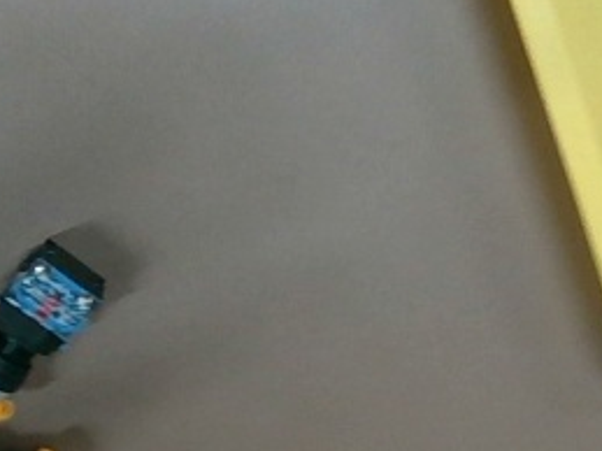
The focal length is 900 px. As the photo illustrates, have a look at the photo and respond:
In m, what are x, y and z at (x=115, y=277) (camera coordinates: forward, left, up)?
(0.402, 0.084, -0.024)

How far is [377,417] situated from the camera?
1.433 ft

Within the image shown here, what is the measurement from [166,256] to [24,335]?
71 millimetres

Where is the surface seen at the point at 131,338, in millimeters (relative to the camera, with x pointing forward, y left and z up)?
(411, 79, -52)

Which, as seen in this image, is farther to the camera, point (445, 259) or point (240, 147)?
point (445, 259)

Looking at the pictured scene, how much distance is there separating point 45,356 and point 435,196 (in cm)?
18.6

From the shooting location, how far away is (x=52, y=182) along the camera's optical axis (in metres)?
0.386

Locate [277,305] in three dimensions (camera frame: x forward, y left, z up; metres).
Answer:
(0.414, 0.011, -0.037)

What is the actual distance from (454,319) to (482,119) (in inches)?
3.72

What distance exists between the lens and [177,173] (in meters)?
0.392

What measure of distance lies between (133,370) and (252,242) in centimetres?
8.3

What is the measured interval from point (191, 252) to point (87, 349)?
0.068m

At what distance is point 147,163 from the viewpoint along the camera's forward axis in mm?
389

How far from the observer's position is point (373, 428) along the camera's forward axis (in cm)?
43.8

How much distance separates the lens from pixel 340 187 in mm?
402

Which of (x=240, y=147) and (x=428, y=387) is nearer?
(x=240, y=147)

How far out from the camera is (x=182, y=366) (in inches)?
16.45

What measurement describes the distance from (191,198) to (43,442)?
140 millimetres

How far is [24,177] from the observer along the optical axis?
38.4 centimetres

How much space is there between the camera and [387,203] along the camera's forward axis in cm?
40.7
